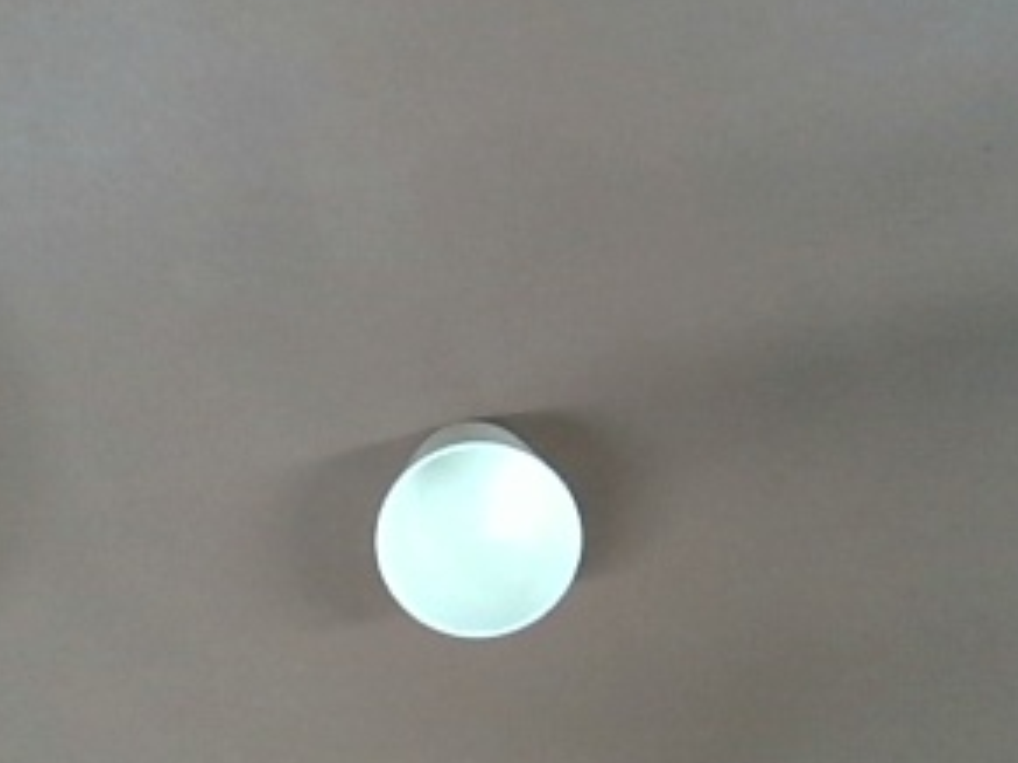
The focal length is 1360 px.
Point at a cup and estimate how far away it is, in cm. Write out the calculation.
Pixel: (477, 540)
Edge pixels: (404, 608), (548, 464)
Size in the image = sqrt((548 - 404)^2 + (608 - 464)^2) = 204 px
Physical size ≈ 7.7 cm
Distance from the camera = focal length * physical size / size in the image = 1360 * 7.7 / 204 = 51.3 cm
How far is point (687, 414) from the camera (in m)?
0.585
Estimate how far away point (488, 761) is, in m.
0.612
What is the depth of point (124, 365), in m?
0.591
